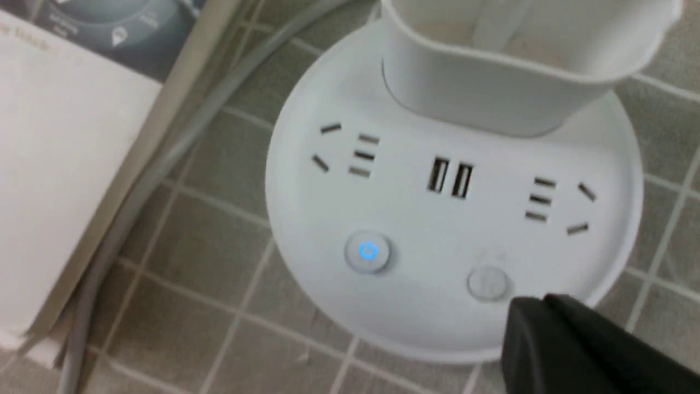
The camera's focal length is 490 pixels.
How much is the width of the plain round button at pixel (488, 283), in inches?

The plain round button at pixel (488, 283): about 0.6 in.

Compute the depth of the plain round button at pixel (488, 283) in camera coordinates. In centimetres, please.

17.1 cm from the camera.

